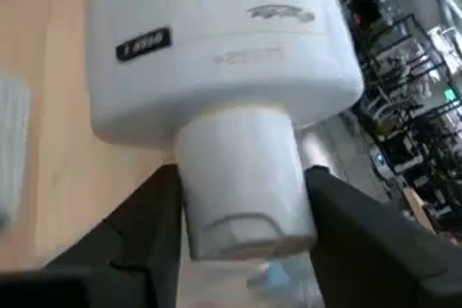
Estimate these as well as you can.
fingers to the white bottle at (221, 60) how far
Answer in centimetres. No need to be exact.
~3 centimetres

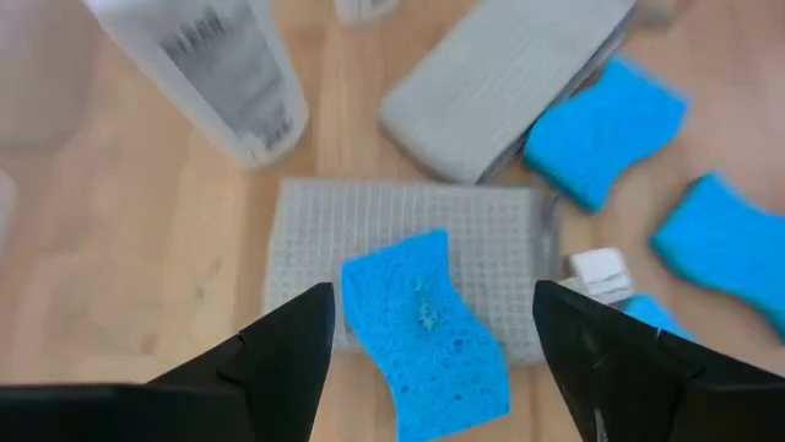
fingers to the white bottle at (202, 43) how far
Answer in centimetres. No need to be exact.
~15 centimetres

